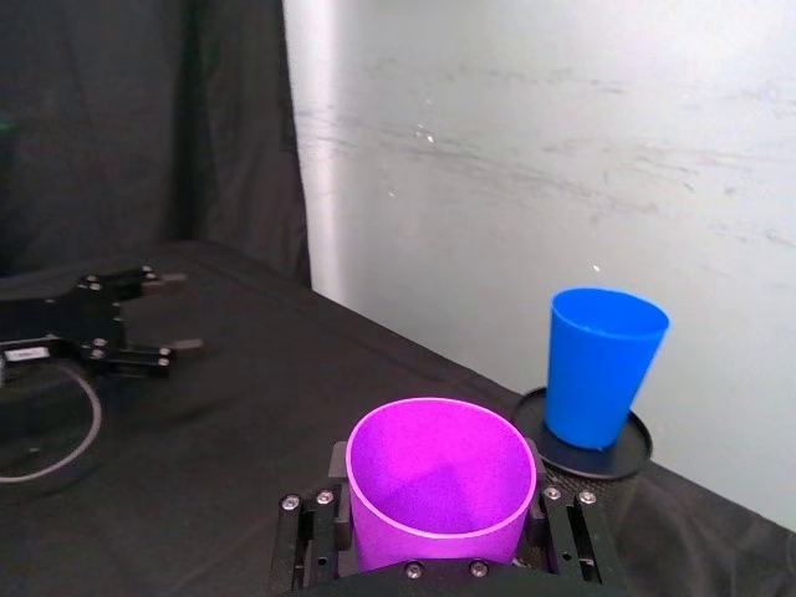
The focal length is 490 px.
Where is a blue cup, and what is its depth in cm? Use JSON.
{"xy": [601, 347], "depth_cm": 25.2}
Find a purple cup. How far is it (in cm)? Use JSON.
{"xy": [440, 469], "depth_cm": 16.3}
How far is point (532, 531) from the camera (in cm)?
13.9
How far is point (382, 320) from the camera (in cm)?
106.1
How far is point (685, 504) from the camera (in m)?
0.37
